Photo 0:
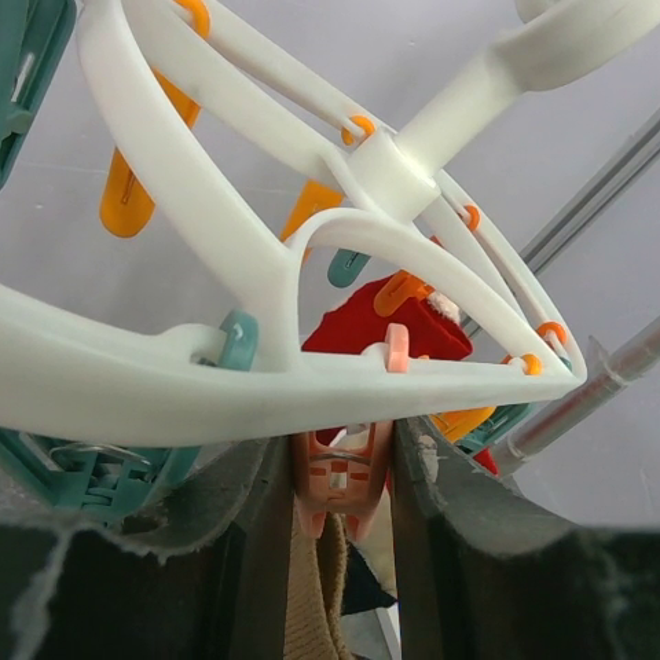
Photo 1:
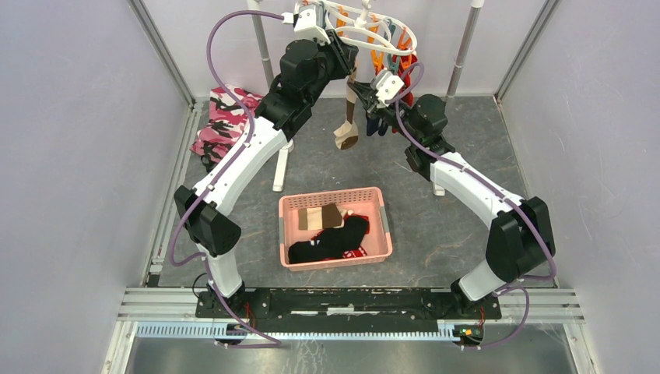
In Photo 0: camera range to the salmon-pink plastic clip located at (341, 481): 13 centimeters
